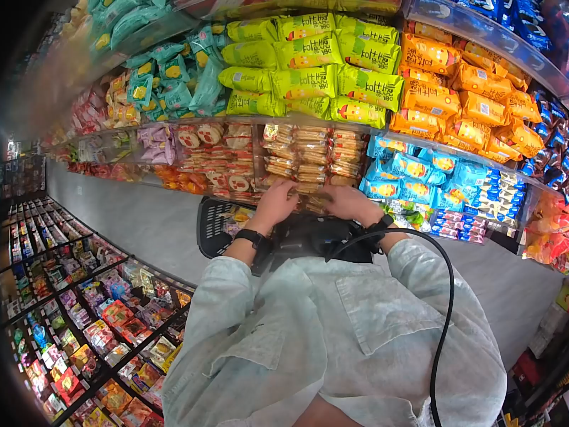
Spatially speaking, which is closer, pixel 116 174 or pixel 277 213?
pixel 277 213

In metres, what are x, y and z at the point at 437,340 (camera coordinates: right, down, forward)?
(0.179, 0.155, 0.182)

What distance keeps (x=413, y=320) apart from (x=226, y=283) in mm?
306

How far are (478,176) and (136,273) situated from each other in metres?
2.595

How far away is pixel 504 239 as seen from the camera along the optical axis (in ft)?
1.574

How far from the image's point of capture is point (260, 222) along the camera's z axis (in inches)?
19.08

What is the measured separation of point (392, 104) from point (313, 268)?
0.304 meters

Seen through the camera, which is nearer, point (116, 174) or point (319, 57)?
point (319, 57)

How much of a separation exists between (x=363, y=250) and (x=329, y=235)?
0.271 ft

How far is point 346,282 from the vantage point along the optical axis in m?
0.317

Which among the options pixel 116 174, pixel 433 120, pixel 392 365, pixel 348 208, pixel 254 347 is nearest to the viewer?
pixel 392 365

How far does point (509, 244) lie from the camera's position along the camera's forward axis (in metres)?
0.440

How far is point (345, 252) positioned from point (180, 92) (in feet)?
1.563

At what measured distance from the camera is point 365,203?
45.0 centimetres

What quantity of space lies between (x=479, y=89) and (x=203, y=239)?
136.6 cm

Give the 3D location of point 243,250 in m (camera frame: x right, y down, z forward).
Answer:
(-0.084, 0.074, 0.438)

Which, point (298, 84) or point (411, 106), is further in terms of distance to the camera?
point (298, 84)

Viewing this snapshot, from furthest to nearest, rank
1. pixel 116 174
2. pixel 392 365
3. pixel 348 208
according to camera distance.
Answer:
pixel 116 174
pixel 348 208
pixel 392 365

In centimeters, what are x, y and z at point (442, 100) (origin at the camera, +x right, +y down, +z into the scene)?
(21.8, -16.4, 21.9)

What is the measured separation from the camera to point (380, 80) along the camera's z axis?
9.56 inches

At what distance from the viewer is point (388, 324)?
0.219 m

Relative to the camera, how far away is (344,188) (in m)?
0.501

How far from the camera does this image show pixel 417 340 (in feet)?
0.634
